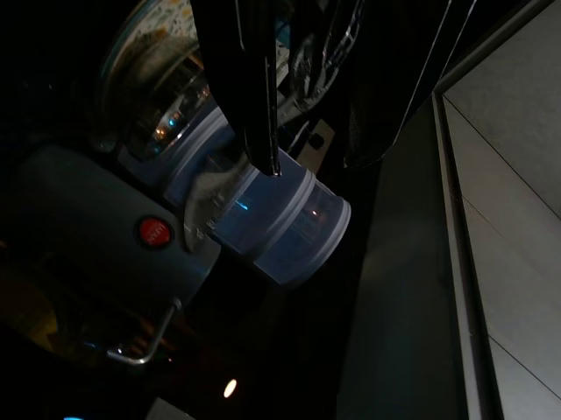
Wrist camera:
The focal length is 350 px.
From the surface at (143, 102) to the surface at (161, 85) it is 2.8 cm.
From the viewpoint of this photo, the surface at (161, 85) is 37.0 cm away.
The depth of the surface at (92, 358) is 44.4 cm.
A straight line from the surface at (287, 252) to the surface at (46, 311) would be 37.1 cm long.
